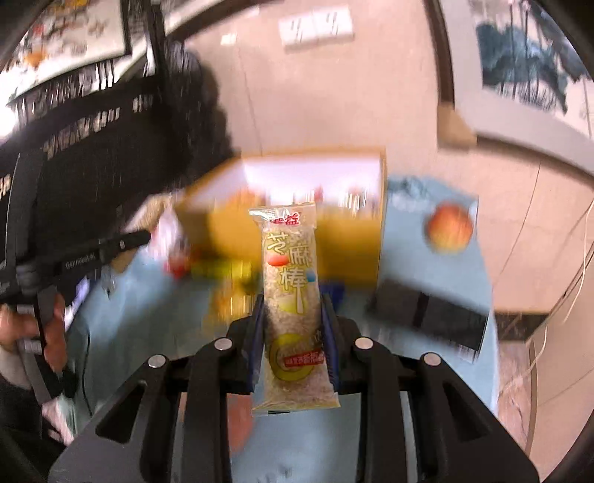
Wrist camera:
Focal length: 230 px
Question: Can you tell me whether the surface at <142, 162> or the surface at <316, 381> is closer to the camera?
Answer: the surface at <316, 381>

Question: What's nearer the camera in this picture, the surface at <437, 176> or the surface at <417, 294>?
Answer: the surface at <417, 294>

Question: How far is the surface at <316, 381> located from the surface at <417, 294>? A rough figure will do.
Answer: around 0.21 meters

Question: Do you think the surface at <241, 355> or the surface at <435, 226> is closer to the camera?
Answer: the surface at <241, 355>

Question: Depth estimate for the surface at <326, 71>, please. A rough figure will do.
Answer: around 0.41 meters

Question: Please compute the straight-line distance between the surface at <241, 355> and the surface at <435, 226>. A rough figure will do.
Answer: around 0.32 meters

